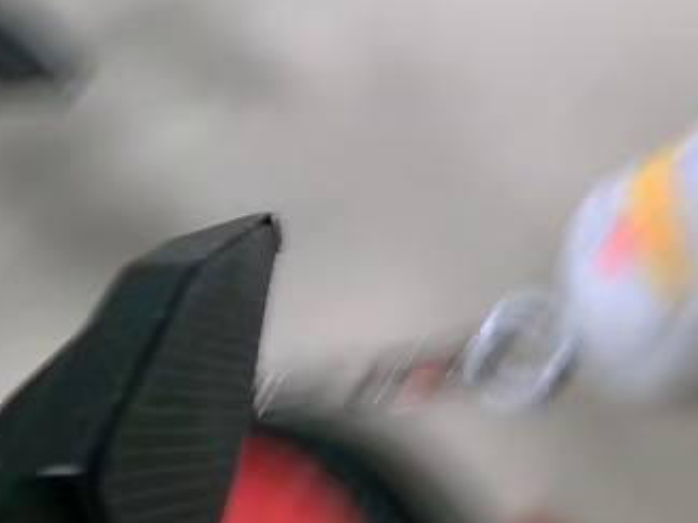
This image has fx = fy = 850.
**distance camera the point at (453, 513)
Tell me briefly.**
17.6 centimetres or so.

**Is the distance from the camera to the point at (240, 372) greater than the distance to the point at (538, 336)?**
no

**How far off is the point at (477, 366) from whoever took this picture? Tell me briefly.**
Estimated at 19.3 centimetres.

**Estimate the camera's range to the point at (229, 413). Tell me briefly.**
9.0 centimetres.

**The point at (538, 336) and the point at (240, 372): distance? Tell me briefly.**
roughly 10.8 centimetres

